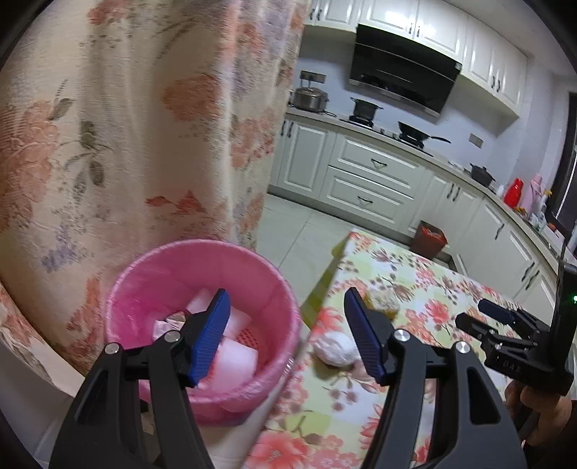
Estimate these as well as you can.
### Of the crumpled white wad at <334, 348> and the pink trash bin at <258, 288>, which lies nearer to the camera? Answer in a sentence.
That would be the crumpled white wad.

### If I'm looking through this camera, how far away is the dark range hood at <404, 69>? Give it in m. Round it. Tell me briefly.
Looks like 1.27 metres.

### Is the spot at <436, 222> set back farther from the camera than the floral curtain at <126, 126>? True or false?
true

